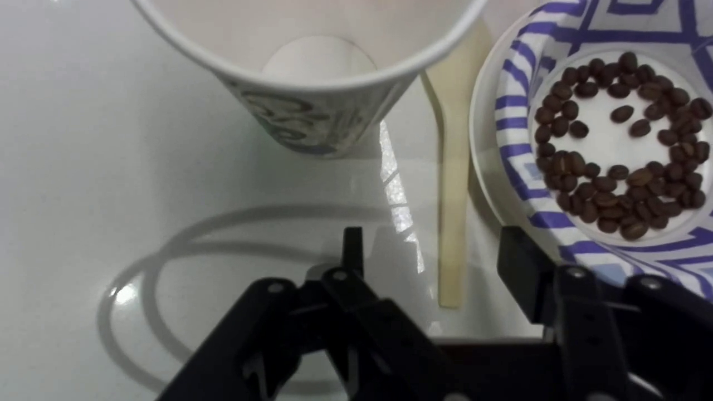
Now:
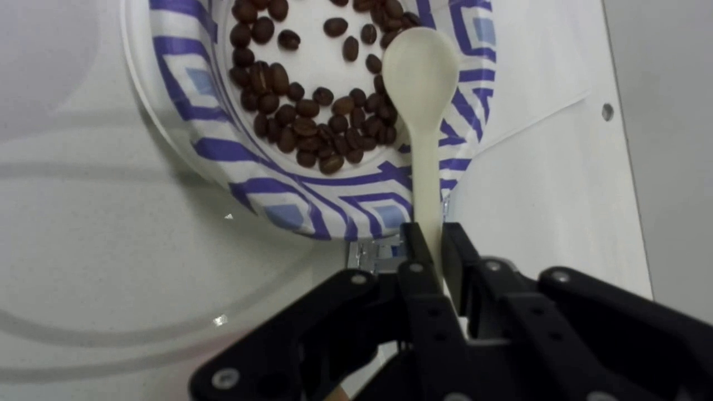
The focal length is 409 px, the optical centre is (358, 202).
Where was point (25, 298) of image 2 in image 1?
hidden
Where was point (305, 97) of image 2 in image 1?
[600, 175]
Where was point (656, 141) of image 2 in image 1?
out of view
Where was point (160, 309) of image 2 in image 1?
hidden
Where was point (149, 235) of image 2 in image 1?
[478, 294]
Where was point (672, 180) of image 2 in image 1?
out of view
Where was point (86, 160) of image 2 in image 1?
[437, 231]
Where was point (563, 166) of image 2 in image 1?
out of view
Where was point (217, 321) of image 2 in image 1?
hidden
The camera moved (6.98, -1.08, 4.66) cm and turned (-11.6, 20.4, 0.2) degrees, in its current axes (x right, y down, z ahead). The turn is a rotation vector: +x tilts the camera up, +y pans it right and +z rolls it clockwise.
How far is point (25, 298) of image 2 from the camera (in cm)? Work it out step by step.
In image 1: hidden, so can't triangulate
Depth ≈ 15.1 cm
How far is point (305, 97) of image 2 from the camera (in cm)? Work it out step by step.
In image 1: (600, 175)
Lens distortion: small
Without the rotation = (600, 175) rotated by (11.6, -20.4, -0.2) degrees = (436, 97)
Shift in x = 436 - 305 = 131 px
Pixels from centre = 436 - 358 = 78 px
Depth = (focal length × move right - pixels from centre × move ahead) / shift = (409 × 6.98 - 78 × 4.66) / 131 = (2854.82 - 363.48) / 131 = 2491.34 / 131 = 19.0 cm
